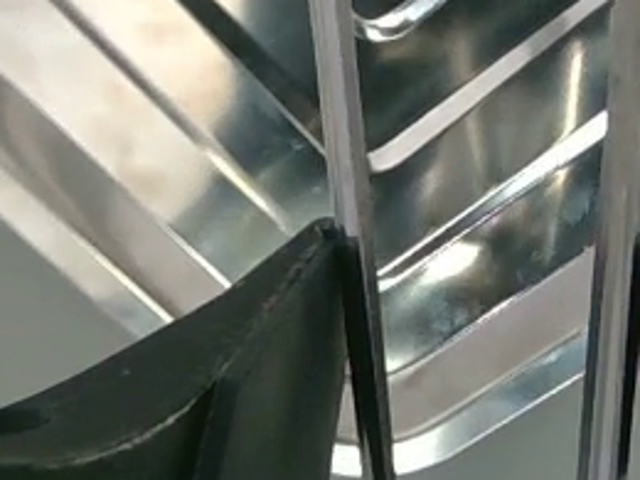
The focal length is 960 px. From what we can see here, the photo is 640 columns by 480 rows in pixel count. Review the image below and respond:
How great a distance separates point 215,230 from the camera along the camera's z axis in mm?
229

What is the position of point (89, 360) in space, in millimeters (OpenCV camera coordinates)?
(-56, 29, 256)

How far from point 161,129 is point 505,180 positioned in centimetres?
7.6

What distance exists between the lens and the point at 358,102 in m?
0.204

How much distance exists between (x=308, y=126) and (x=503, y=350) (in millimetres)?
69

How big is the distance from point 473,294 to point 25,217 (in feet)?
0.332

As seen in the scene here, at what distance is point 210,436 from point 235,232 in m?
0.146

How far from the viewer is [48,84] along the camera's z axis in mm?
218

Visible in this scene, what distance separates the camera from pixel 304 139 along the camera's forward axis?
0.212m

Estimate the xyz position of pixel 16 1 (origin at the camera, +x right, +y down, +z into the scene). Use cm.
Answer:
(-6.3, -5.0, 20.9)

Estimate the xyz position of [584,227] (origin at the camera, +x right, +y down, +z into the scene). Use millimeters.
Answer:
(59, -2, 210)

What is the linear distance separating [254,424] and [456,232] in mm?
127

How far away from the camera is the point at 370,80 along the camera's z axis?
0.202 metres

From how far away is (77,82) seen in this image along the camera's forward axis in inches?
8.53

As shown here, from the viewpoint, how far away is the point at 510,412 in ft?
0.745

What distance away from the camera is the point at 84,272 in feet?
0.753

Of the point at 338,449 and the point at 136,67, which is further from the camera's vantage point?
the point at 338,449

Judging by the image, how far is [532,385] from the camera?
22.3 centimetres

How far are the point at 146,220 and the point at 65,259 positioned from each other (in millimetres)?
19
